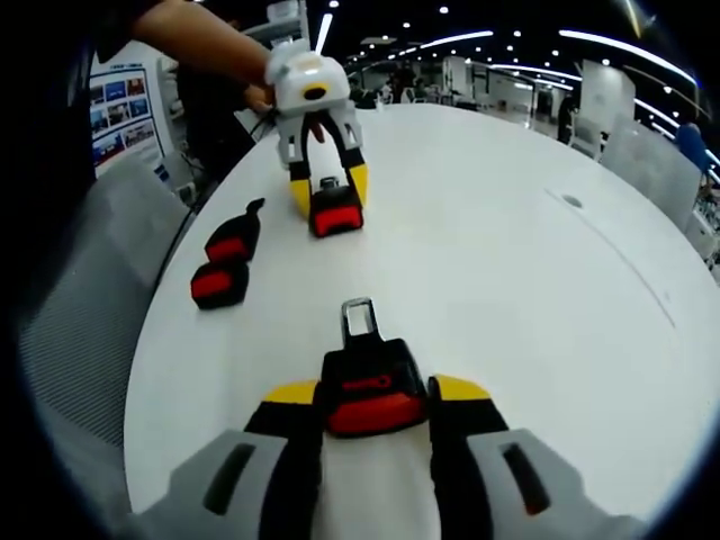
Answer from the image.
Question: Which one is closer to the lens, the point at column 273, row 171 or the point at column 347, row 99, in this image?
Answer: That's the point at column 347, row 99.

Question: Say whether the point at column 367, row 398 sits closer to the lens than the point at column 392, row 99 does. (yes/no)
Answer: yes

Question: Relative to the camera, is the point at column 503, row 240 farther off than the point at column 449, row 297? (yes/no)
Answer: yes

